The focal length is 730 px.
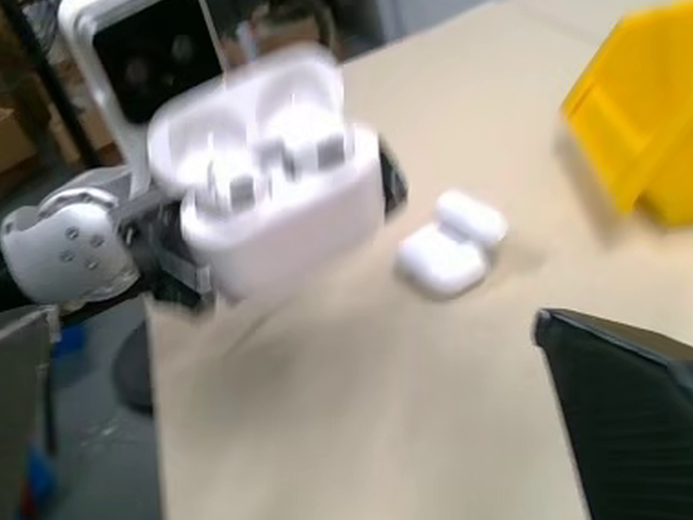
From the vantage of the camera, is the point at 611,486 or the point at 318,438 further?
the point at 318,438

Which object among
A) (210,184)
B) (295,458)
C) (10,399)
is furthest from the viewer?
(295,458)

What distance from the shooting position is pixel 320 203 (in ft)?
0.58

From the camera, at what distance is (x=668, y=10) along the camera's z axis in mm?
431

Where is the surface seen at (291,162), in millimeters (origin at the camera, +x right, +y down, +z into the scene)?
(-14, -23, 174)

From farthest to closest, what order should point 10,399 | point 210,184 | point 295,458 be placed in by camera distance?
1. point 295,458
2. point 210,184
3. point 10,399

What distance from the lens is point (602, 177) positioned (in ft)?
1.33

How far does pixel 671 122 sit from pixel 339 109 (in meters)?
0.23

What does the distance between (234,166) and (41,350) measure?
3.44 inches

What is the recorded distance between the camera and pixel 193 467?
33.1 centimetres

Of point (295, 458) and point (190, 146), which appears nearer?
point (190, 146)

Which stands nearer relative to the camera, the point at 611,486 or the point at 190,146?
the point at 611,486

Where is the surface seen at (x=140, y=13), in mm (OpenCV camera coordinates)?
(-68, -81, 232)

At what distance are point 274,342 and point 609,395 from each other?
30.9 cm

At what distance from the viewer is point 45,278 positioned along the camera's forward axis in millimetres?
322

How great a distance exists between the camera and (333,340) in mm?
378

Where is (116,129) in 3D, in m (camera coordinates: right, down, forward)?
(-0.083, -0.047, 0.253)

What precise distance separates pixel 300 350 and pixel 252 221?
0.21 m

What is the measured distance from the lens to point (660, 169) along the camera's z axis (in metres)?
0.36

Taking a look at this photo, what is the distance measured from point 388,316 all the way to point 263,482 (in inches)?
4.36

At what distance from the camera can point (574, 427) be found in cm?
9.7

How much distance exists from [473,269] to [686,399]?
0.30 m

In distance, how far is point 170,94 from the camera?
253 millimetres
